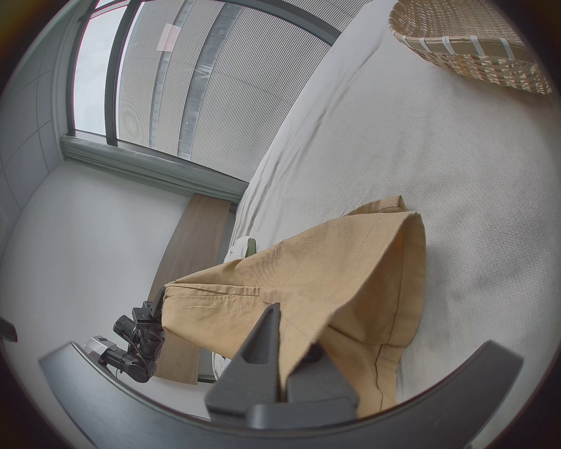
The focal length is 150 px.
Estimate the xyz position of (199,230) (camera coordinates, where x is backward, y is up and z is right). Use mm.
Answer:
(-1173, -46, -676)

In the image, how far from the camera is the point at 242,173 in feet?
4.527

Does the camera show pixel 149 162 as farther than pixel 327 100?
Yes

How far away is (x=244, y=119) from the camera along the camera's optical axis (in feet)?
3.374

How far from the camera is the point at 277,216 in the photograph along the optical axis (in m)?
0.449

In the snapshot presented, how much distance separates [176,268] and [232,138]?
110.6cm

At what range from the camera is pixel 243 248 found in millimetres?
593

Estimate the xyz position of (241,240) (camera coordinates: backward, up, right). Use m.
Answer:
(-0.644, -0.066, -0.169)

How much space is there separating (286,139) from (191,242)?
39.58 inches

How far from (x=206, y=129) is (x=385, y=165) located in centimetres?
137.7

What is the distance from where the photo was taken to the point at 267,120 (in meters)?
1.033

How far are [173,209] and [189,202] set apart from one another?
173 mm

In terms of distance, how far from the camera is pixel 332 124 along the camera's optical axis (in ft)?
0.981

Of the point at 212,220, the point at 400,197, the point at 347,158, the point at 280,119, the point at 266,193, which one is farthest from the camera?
the point at 212,220

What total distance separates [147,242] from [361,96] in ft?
4.852

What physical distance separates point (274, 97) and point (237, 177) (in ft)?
2.586

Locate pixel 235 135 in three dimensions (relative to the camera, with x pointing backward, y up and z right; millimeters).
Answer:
(-1121, 743, -374)

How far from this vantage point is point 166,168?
1096 millimetres

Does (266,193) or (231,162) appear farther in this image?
(231,162)

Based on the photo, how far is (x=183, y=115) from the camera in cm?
94.6

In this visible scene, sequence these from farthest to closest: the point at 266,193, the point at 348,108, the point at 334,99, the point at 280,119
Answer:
the point at 280,119, the point at 266,193, the point at 334,99, the point at 348,108

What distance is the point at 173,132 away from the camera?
3.409 ft

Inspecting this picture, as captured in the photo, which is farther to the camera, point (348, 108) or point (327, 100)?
point (327, 100)
